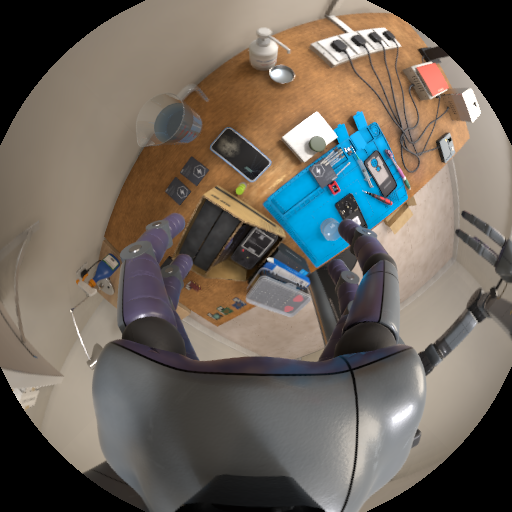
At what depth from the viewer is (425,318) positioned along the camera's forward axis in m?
1.38

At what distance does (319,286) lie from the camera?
998mm

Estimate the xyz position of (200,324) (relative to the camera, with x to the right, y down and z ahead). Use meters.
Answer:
(-0.739, 0.913, 2.027)

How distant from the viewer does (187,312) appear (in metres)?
0.73

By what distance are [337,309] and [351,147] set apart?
79.8cm

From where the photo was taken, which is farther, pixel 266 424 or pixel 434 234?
pixel 434 234

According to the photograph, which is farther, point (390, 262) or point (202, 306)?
point (202, 306)

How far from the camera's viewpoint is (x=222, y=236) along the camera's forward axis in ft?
1.27

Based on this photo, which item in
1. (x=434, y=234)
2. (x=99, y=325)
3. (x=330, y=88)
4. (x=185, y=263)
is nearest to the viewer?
(x=185, y=263)

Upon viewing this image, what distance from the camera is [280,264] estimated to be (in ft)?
1.50

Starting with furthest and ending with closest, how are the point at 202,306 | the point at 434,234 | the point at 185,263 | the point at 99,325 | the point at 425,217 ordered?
the point at 434,234 > the point at 425,217 > the point at 99,325 > the point at 202,306 > the point at 185,263

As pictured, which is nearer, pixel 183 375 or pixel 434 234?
pixel 183 375

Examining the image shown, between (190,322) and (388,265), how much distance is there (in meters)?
2.23

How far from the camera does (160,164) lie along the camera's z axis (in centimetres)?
38.8

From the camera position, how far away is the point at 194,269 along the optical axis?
43.0 cm

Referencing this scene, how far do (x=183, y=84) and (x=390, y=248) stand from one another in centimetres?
196.7

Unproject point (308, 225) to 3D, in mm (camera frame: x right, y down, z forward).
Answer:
(159, -92, 485)

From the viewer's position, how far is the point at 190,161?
1.267 feet

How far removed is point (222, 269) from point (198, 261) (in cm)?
9.5

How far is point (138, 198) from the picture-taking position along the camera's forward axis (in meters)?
0.44

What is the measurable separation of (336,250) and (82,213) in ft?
2.71

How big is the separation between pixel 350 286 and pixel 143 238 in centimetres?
15.7

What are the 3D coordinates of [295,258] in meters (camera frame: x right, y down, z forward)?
(0.118, 0.007, 0.493)
